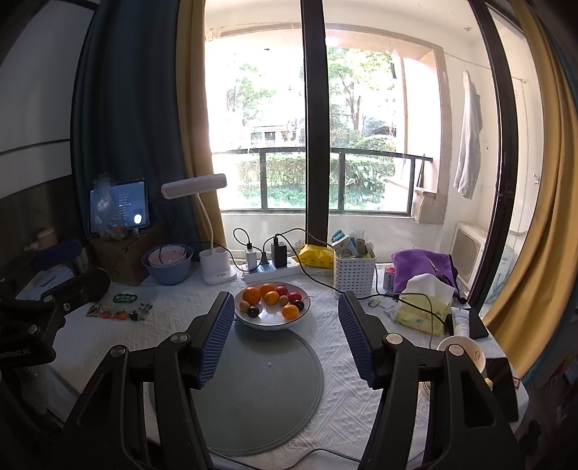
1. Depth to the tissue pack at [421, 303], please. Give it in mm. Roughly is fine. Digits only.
398
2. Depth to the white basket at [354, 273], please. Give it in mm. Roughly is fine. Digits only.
506
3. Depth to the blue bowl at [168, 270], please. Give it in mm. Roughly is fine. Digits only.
548
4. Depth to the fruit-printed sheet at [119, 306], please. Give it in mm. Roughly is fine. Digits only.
460
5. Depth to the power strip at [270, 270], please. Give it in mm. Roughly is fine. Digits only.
642
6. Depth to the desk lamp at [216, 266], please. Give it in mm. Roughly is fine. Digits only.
646
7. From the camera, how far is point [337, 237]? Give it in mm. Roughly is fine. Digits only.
544
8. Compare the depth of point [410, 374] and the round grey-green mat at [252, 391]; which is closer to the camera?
point [410, 374]
